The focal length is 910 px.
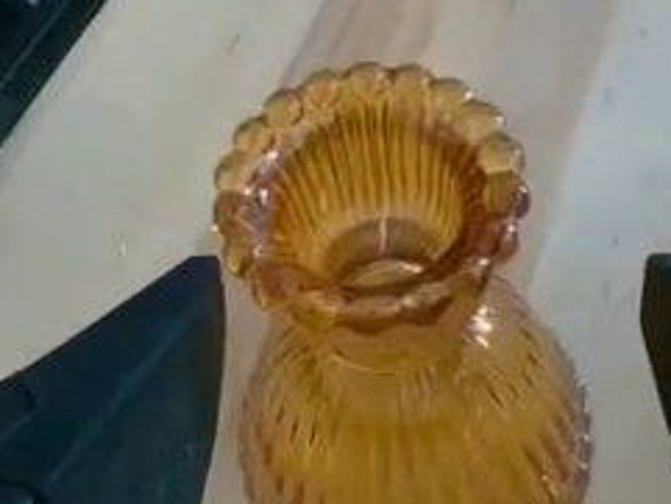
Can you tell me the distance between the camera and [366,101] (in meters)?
0.118

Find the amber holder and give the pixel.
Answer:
(388, 349)

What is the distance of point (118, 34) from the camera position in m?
0.257

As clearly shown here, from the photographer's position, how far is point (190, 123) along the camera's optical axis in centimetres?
23.6

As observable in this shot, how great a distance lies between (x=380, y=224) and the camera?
12.3cm

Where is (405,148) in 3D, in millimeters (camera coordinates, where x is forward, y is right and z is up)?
(118, 9, 14)

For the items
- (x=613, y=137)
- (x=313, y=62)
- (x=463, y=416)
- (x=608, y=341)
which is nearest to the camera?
(x=463, y=416)

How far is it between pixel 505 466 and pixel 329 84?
0.246ft

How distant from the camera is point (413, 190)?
0.393 ft

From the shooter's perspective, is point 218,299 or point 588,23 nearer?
point 218,299

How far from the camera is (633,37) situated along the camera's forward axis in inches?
9.09

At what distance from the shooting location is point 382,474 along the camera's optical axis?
0.154 m

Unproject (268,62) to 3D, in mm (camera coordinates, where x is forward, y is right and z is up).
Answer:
(243, -18, 52)

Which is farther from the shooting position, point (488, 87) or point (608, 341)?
point (488, 87)

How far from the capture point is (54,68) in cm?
25.2

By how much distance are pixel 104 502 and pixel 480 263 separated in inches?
2.11

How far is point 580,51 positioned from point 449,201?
132mm
